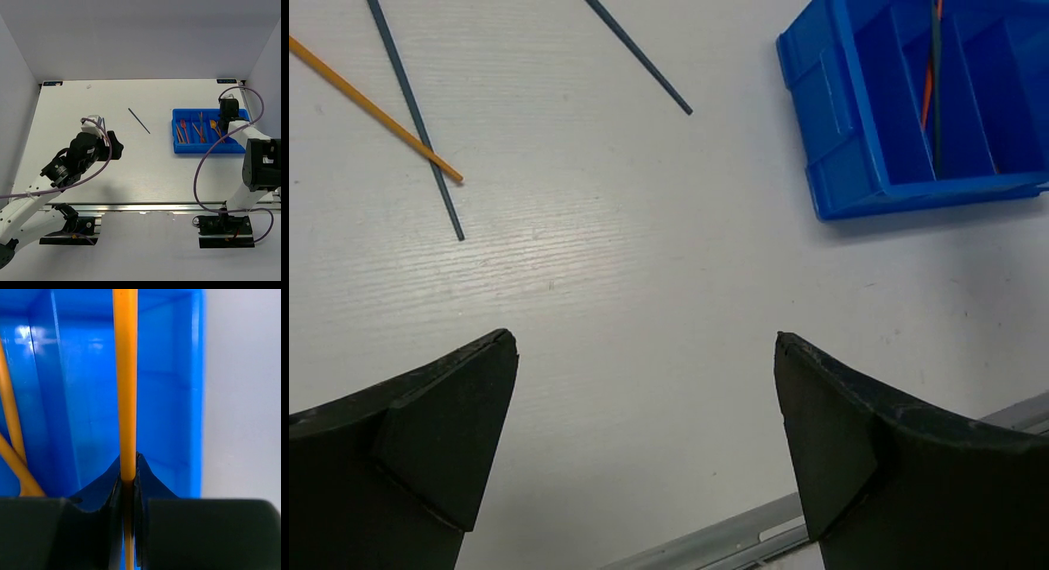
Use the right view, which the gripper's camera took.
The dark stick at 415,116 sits 0.32 metres from the camera.
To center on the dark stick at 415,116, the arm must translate left.
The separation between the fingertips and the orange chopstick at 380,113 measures 0.28 metres.
